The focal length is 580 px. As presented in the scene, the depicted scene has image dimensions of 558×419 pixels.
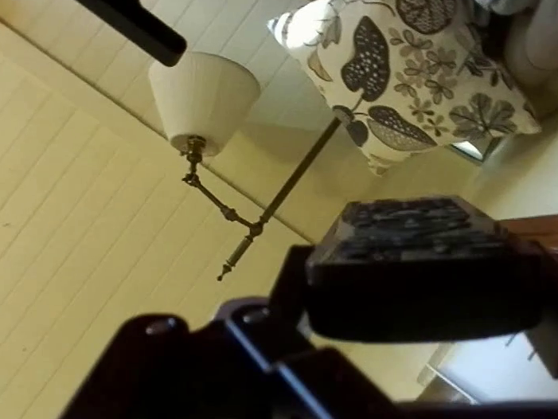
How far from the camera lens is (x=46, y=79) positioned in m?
1.756

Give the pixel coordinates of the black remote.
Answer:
(419, 229)

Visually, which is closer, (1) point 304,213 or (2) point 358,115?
(2) point 358,115

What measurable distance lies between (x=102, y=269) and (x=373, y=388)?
69.00 inches

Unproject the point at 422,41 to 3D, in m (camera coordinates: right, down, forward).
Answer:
(0.259, -0.303, 1.037)

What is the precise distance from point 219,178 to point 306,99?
13.57 inches

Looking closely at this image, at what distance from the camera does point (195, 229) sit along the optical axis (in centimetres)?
173.6

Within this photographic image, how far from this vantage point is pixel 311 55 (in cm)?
121.6

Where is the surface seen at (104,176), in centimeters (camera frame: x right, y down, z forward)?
(-51.6, -9.8, 175.9)

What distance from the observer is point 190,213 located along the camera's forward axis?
173.9 centimetres

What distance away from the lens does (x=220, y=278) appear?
1668mm

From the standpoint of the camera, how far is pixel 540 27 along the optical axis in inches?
36.38

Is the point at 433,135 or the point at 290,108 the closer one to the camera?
the point at 433,135

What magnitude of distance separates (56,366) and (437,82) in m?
1.365

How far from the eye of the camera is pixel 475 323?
0.420 ft

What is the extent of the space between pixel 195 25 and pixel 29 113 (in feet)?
1.837

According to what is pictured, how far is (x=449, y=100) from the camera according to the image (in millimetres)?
1078

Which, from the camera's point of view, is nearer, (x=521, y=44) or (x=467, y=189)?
(x=521, y=44)
